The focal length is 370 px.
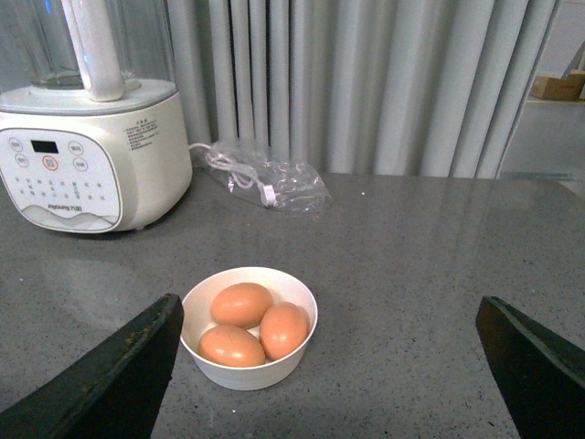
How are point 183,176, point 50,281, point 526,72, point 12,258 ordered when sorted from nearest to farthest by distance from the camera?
point 50,281 → point 12,258 → point 183,176 → point 526,72

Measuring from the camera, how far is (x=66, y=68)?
430mm

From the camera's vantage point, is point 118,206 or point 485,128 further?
point 485,128

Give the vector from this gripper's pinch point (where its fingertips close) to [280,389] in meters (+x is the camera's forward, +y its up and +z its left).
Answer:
(0.200, -0.114, 0.019)

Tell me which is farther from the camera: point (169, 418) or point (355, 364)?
point (355, 364)

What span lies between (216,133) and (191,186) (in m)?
0.138

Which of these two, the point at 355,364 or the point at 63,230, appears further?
the point at 63,230

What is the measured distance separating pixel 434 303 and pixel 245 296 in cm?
20.6

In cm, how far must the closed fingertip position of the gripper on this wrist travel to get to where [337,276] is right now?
33.6

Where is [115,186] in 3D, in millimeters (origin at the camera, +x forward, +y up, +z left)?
(428, 45, 210)

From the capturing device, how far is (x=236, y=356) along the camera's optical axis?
0.284 metres

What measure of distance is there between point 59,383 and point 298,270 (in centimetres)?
37.9

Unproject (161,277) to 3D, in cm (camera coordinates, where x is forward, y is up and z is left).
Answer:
(42.5, -6.3, 15.4)

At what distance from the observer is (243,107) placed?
66.1cm

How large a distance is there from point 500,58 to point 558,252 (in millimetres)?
321

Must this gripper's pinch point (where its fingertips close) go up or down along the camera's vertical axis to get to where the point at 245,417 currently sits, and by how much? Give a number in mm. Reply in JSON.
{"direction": "down", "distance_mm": 127}

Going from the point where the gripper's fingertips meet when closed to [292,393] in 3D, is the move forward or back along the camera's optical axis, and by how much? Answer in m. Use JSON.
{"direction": "forward", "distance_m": 0.197}

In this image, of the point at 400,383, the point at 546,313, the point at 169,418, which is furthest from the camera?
the point at 546,313

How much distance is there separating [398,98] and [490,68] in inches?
5.92

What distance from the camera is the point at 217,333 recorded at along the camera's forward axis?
0.978 ft

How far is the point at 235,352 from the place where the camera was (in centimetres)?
28.5

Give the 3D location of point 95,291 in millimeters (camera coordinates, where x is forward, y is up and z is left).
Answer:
(401, -75, 219)

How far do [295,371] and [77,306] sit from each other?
24.2 centimetres

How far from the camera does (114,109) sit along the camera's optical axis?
407mm

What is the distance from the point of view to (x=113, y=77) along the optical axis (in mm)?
408

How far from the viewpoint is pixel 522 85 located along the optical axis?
600 mm

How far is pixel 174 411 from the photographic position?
0.928 feet
